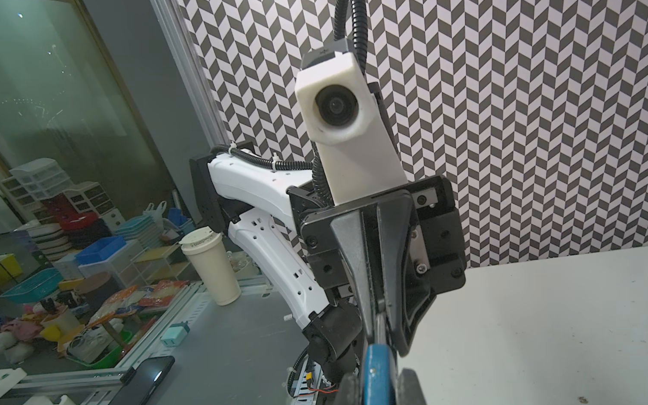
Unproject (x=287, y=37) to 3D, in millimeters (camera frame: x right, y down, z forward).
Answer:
(-63, -309, 632)

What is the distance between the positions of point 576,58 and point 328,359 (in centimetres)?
70.3

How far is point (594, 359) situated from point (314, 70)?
1.855 feet

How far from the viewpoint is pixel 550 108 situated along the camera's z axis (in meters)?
0.550

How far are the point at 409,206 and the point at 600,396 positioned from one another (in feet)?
1.517

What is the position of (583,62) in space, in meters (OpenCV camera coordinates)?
(0.510, -0.264, 0.510)

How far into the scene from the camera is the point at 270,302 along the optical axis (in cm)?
75.3

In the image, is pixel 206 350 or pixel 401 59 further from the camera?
pixel 206 350

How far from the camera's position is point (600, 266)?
0.525 metres

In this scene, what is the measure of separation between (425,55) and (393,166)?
500mm

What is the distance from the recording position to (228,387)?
0.553 metres

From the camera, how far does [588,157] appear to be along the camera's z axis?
56.2 centimetres

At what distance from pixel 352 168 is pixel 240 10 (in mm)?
592

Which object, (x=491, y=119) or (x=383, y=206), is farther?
(x=491, y=119)

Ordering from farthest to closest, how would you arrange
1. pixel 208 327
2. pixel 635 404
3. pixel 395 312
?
pixel 208 327, pixel 635 404, pixel 395 312

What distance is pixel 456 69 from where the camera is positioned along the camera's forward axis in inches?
22.44

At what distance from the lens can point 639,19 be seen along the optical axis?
0.466 meters

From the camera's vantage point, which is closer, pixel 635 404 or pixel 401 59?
pixel 635 404

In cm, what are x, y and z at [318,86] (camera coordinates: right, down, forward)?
(0.0, -5.0, 14.2)

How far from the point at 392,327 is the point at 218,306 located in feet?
2.604

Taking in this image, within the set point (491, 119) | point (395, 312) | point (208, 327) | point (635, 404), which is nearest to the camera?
point (395, 312)

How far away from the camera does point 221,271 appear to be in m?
0.785

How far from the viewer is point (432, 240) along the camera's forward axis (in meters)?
0.175
